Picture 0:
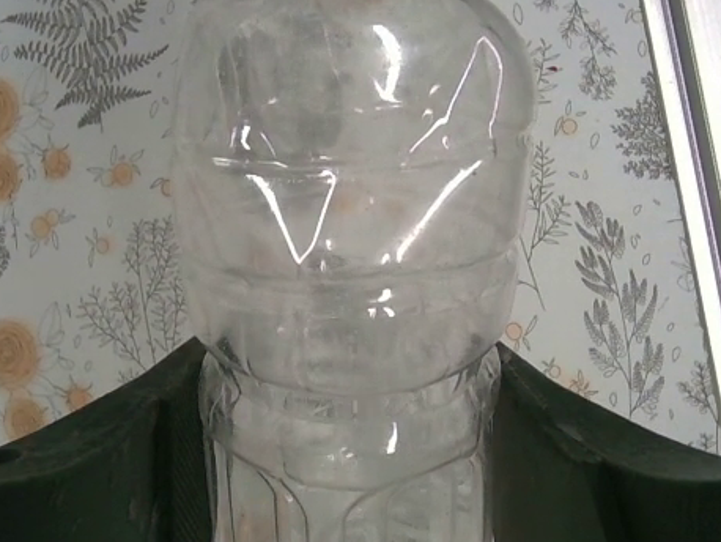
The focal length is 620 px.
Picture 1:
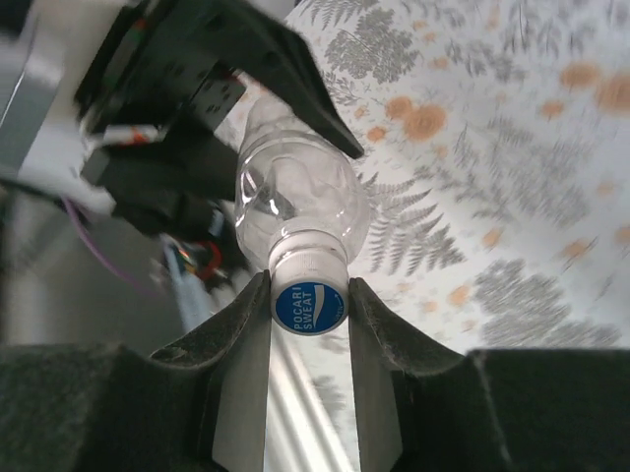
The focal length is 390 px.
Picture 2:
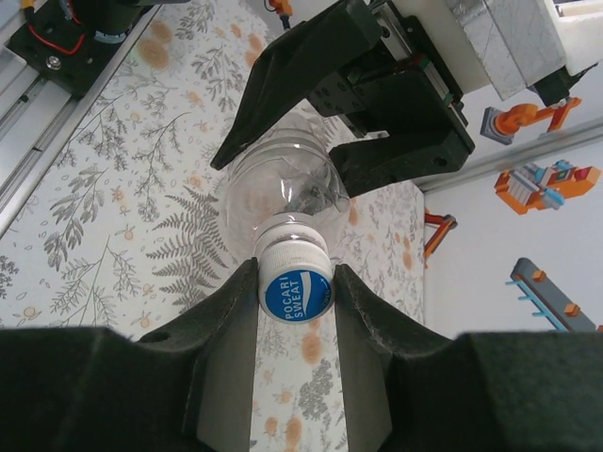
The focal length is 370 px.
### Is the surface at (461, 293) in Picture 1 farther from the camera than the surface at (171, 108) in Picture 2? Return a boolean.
false

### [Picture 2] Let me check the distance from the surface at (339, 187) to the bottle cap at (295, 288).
approximately 3.0 inches

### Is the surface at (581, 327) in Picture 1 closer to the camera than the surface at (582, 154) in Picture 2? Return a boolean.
true

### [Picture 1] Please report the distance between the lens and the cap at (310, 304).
approximately 4.3 inches

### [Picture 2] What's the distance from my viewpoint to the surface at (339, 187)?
approximately 7.7 inches

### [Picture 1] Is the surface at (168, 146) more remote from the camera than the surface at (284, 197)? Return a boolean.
true

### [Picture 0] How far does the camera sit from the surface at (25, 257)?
approximately 14.1 inches

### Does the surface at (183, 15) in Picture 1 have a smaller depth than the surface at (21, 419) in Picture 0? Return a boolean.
true

